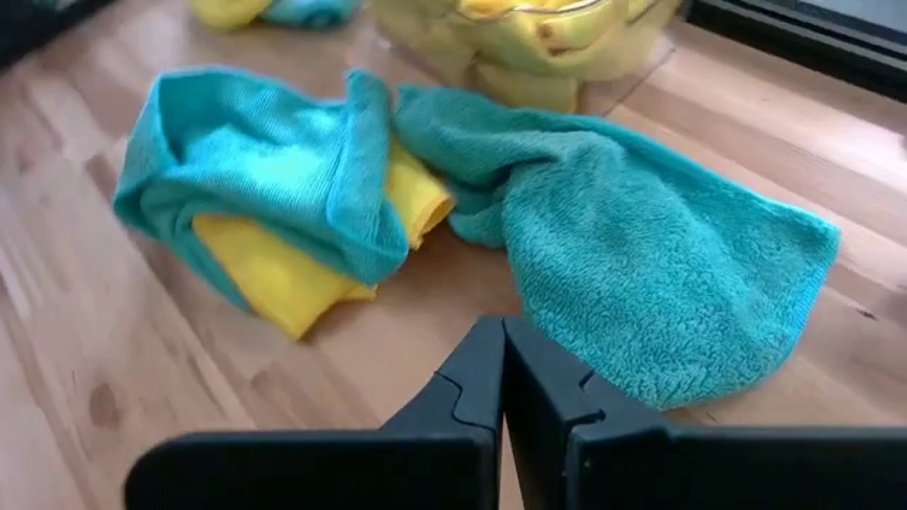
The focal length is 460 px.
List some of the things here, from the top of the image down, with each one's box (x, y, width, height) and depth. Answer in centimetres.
teal microfiber cloth: [113, 68, 295, 238]; 30.8 cm
teal microfiber cloth: [394, 86, 445, 323]; 22.7 cm
yellow cloth: [193, 142, 261, 197]; 27.1 cm

